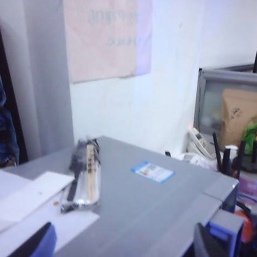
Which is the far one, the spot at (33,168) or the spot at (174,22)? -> spot at (174,22)
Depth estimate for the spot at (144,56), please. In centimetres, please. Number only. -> 73.9
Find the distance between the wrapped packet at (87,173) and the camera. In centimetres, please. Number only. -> 38.2
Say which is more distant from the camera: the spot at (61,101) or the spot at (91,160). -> spot at (61,101)
